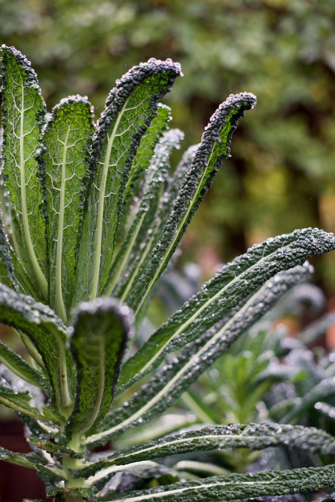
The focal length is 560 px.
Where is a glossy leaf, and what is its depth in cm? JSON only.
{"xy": [116, 168], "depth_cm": 48.6}
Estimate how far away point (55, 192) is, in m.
0.491
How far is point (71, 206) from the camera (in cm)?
49.3
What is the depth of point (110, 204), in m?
0.492
